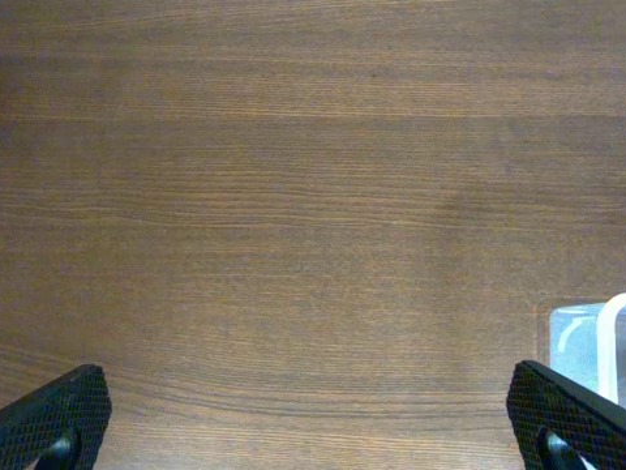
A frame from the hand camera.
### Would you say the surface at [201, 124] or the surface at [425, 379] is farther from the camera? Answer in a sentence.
The surface at [201, 124] is the farther one.

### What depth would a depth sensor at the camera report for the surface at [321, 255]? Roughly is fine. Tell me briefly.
Maybe 38 centimetres.

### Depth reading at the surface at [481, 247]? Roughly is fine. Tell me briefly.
Approximately 37 centimetres.

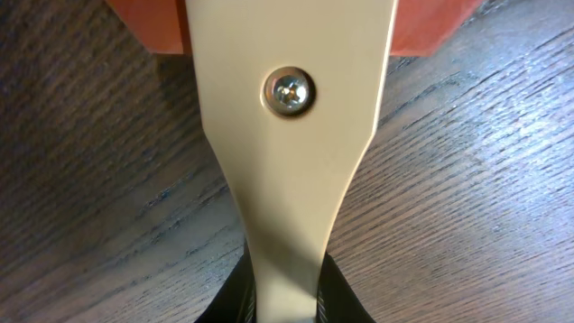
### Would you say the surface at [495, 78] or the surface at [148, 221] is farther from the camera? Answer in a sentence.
The surface at [148, 221] is the farther one.

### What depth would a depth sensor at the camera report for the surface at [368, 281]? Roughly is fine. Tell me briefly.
Maybe 10 centimetres.

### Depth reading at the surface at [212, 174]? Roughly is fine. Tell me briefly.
Approximately 8 centimetres.

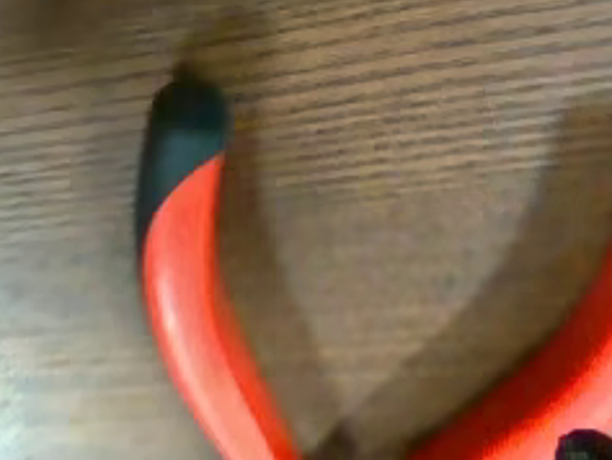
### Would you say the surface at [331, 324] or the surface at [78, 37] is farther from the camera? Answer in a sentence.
The surface at [331, 324] is the farther one.

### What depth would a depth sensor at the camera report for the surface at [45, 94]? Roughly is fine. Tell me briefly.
Maybe 12 centimetres.

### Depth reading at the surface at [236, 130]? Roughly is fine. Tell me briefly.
Approximately 12 centimetres.

